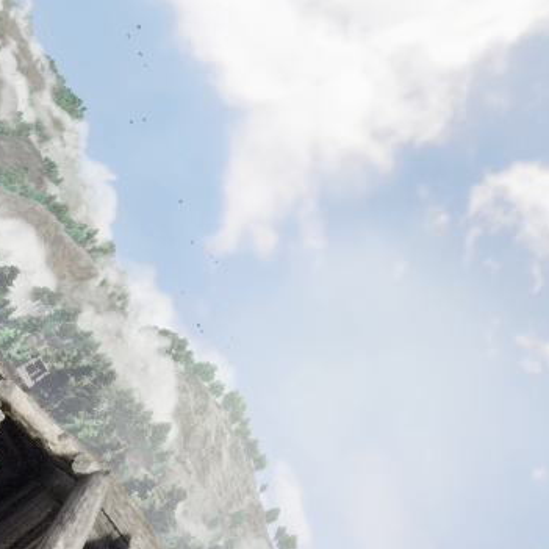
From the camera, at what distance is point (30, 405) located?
995 cm

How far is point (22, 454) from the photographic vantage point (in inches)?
542

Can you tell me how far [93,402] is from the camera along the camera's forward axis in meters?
81.6

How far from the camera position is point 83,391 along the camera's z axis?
82158mm

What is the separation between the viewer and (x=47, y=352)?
87570 mm

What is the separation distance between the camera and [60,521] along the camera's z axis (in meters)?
8.65
